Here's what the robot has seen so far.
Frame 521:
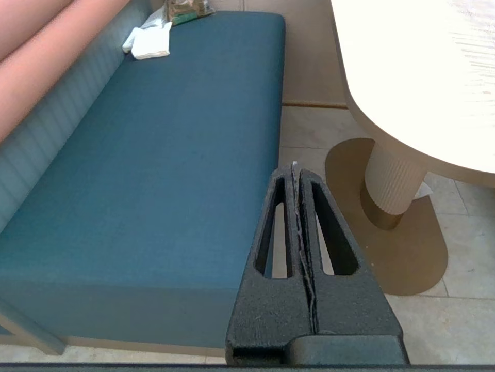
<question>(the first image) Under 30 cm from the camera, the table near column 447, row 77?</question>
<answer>no</answer>
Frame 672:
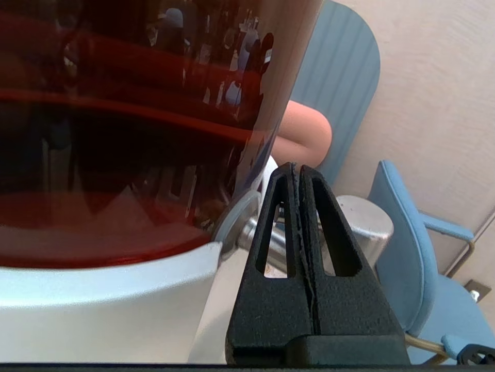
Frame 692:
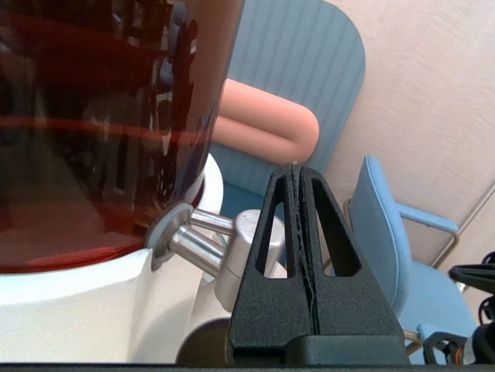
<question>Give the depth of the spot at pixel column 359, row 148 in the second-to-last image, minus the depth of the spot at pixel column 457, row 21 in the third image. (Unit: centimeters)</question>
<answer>21.2 cm</answer>
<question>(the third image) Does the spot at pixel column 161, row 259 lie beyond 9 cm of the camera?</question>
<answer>yes</answer>
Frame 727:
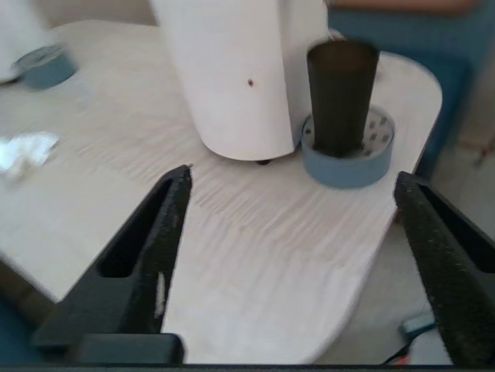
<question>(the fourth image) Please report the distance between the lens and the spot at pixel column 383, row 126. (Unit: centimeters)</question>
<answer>about 44.8 cm</answer>
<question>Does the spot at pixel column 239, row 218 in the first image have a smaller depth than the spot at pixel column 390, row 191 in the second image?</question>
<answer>yes</answer>
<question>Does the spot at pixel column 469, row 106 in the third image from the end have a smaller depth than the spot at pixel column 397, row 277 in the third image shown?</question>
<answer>no</answer>
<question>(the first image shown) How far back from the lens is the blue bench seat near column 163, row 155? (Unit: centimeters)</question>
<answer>about 80.3 cm</answer>
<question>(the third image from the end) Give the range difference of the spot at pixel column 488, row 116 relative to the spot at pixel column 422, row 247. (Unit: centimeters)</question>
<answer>about 34.3 cm</answer>
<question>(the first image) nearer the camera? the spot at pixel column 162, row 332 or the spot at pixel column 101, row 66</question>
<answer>the spot at pixel column 162, row 332</answer>
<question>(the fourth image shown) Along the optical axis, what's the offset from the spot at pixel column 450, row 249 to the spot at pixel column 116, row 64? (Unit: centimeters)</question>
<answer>about 79.9 cm</answer>
